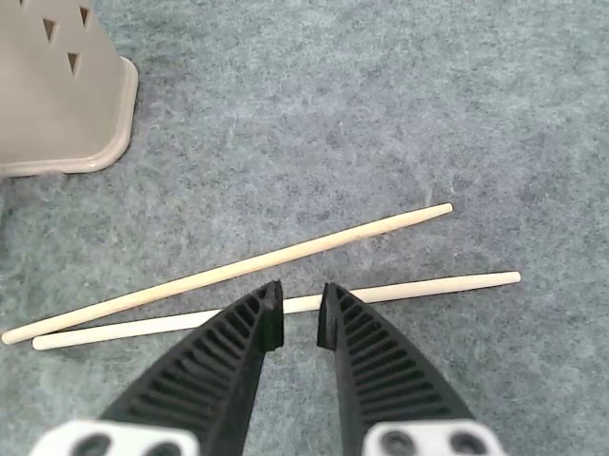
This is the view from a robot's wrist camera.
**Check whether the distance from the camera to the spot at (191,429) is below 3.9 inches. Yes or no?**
yes

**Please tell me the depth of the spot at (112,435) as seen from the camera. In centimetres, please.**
7.1 centimetres

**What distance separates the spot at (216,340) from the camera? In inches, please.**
4.1 inches

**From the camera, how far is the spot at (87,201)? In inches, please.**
7.8 inches

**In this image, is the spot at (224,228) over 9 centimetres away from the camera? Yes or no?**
yes

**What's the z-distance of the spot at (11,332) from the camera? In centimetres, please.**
17.4 centimetres

